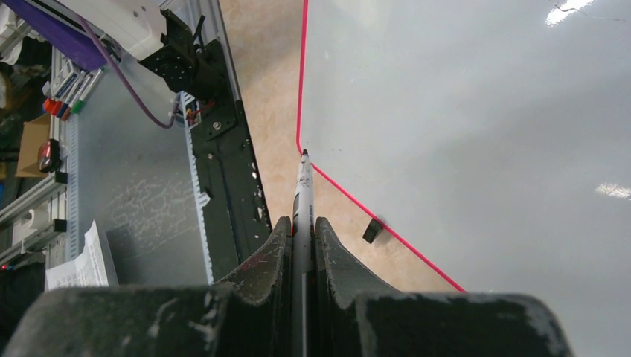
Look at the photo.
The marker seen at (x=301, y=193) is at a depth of 0.153 meters.
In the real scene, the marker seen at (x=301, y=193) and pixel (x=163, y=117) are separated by 0.582 meters, point to point.
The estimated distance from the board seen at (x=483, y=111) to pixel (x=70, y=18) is 0.888 meters.
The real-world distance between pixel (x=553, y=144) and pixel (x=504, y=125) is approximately 0.031 meters.
